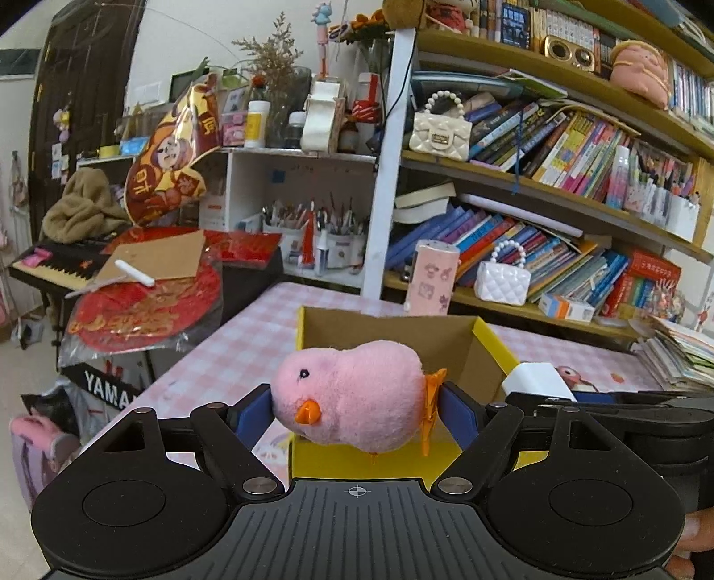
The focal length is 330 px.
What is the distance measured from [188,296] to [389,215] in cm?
42.5

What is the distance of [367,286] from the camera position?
0.729 metres

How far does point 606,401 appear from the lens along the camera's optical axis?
16.0 centimetres

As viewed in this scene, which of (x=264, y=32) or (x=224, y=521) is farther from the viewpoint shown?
(x=264, y=32)

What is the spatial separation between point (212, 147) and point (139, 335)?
52.2cm

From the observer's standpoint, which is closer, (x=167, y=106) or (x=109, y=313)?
(x=109, y=313)

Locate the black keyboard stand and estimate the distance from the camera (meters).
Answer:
[104, 386], 0.821 meters

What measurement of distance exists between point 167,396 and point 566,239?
0.847 meters

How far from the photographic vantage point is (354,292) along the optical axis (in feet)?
2.661

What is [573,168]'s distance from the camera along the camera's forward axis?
0.606 metres

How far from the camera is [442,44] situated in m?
0.543

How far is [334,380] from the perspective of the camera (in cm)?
12.8

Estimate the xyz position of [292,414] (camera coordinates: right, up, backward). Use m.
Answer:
(-0.027, -0.042, -0.125)

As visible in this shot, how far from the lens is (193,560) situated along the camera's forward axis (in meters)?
0.037

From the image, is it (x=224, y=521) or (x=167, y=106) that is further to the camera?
(x=167, y=106)

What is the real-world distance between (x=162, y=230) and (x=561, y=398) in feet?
3.001

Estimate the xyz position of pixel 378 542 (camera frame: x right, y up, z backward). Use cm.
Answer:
(0.3, -3.9, -4.5)

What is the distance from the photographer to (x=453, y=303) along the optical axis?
74.5 centimetres
